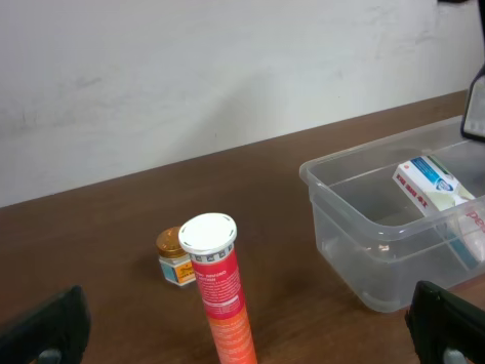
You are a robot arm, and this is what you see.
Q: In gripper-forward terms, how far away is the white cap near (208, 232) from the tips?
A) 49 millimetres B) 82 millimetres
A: B
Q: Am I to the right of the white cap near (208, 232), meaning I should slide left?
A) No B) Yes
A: B
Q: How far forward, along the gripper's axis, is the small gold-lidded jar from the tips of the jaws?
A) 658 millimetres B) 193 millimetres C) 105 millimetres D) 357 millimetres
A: B
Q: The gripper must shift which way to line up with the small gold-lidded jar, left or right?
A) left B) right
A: A
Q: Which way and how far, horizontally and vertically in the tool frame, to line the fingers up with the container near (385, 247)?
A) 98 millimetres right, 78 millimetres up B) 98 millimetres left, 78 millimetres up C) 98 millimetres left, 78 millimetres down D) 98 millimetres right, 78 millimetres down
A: D
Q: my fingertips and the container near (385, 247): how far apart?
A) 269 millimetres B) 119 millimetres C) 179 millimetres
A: C
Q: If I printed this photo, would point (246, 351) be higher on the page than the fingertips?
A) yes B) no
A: B
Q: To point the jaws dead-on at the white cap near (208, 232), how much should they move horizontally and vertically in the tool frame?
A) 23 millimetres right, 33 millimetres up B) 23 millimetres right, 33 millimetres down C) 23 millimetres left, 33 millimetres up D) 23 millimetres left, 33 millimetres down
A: D
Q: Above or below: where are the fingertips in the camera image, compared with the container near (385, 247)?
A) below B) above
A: A
